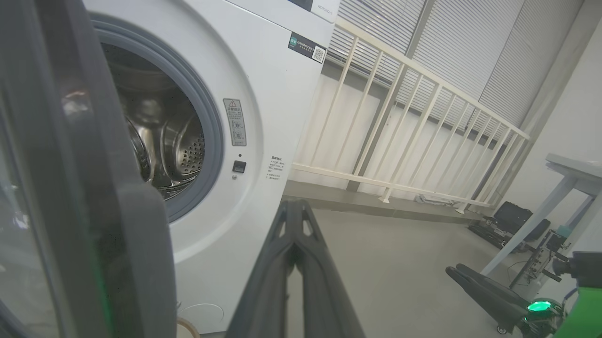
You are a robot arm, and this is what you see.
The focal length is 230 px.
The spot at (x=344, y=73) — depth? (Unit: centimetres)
136.7

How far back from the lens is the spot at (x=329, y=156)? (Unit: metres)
1.616

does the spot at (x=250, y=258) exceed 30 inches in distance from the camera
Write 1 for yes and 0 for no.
0

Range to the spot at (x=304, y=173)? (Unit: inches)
68.1

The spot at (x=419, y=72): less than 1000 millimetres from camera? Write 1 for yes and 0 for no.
0

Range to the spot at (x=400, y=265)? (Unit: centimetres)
121.1

